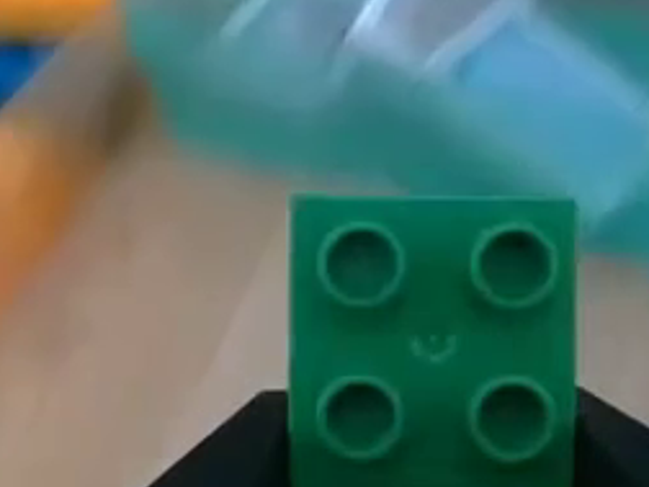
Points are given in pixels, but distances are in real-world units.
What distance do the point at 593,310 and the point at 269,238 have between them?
119mm

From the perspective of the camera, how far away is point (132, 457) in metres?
0.25

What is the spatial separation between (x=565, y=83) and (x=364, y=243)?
0.26 m

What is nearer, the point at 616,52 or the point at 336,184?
the point at 336,184

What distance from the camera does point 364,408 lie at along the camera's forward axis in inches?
3.49

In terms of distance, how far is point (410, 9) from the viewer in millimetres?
356

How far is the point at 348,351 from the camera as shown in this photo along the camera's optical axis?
0.292 ft

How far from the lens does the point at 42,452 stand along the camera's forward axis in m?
0.25

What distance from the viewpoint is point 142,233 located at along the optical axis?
314 millimetres

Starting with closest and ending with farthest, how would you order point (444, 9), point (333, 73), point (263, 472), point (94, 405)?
1. point (263, 472)
2. point (94, 405)
3. point (333, 73)
4. point (444, 9)

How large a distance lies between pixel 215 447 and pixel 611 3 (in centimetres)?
38.5

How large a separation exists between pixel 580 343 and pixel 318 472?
0.677 ft

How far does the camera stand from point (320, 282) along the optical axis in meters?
0.09

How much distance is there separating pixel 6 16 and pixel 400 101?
16.6cm

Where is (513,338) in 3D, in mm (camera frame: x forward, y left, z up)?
(87, -20, -10)

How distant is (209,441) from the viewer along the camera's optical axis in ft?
0.29

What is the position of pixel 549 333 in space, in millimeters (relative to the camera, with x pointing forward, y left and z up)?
(87, -24, -9)

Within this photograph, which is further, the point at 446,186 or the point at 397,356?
the point at 446,186

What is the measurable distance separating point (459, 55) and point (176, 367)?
159 millimetres

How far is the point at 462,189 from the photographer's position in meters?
0.31

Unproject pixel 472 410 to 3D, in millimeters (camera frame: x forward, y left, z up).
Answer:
(86, -15, -17)

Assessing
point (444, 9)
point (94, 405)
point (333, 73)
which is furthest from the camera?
point (444, 9)
